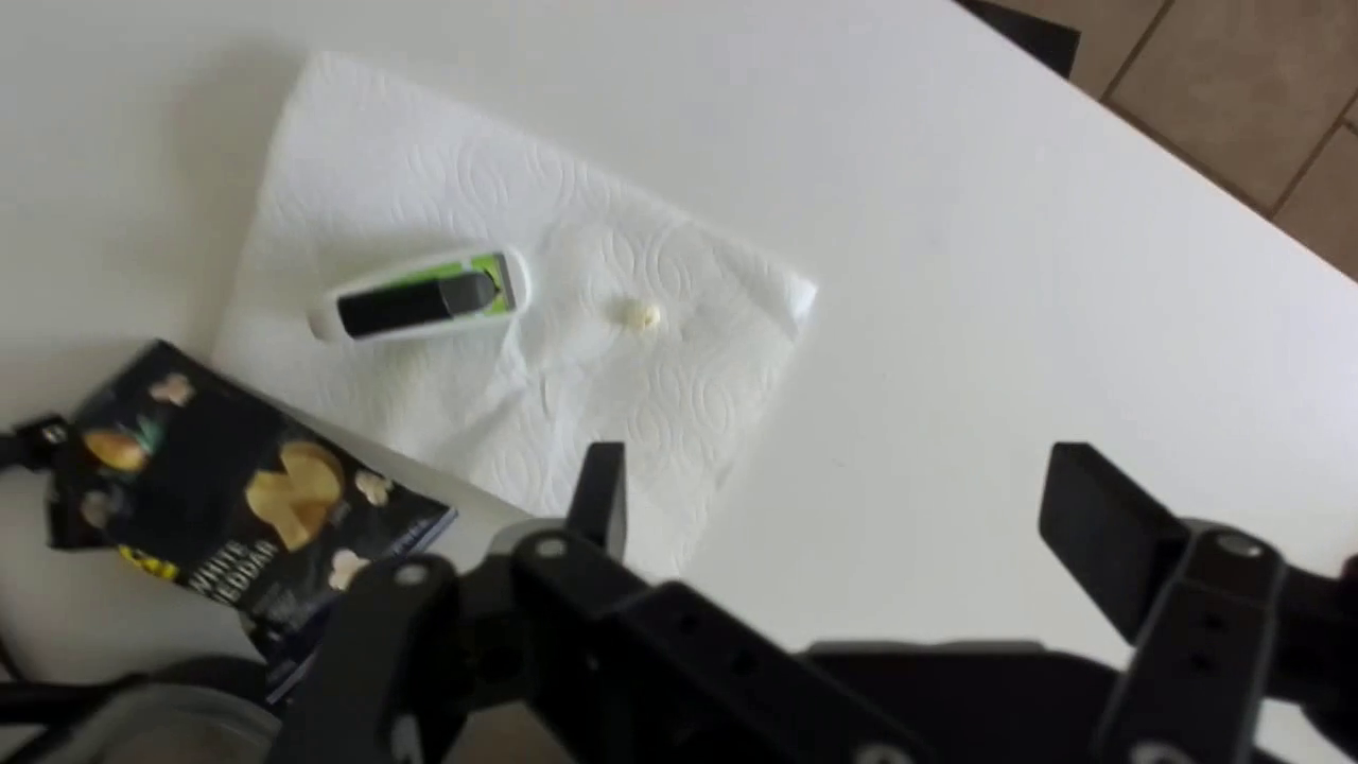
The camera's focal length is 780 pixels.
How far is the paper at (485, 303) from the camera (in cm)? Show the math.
Physical span ≈ 27.9 cm
Edges: (259, 198), (751, 428)
Span in the image = sqrt((751 - 259)^2 + (428 - 198)^2) = 543 px
Depth = focal length * physical span / span in the image = 780 * 27.9 / 543 = 40.1 cm
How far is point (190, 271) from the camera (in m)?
0.416
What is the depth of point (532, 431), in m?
0.411
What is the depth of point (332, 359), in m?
0.413
